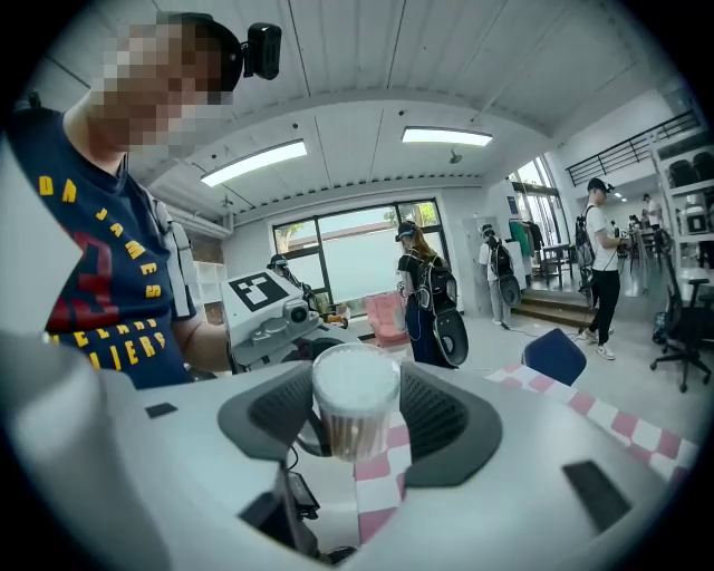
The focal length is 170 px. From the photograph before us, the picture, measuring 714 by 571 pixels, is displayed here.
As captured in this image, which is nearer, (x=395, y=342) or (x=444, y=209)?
(x=395, y=342)

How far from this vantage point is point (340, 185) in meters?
2.919

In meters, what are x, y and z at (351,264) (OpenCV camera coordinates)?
(-0.107, -0.341, 3.394)

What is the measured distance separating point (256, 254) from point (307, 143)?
2309mm

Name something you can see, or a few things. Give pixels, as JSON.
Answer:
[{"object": "white lid", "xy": [355, 381]}]

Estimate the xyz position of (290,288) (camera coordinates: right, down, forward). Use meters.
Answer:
(-0.083, 0.008, 0.201)

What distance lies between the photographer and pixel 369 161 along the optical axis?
2290 millimetres

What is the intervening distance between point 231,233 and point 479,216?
476.8cm

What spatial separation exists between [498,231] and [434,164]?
179.4 cm

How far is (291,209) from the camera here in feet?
9.758

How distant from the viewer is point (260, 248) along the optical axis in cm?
307.9

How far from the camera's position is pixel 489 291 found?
2694 millimetres

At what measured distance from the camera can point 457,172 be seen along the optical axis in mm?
2817

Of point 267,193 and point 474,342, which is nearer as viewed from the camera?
point 474,342

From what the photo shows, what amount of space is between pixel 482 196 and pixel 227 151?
4.714m

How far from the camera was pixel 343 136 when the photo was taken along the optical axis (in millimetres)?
1681

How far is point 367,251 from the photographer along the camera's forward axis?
339.9 cm
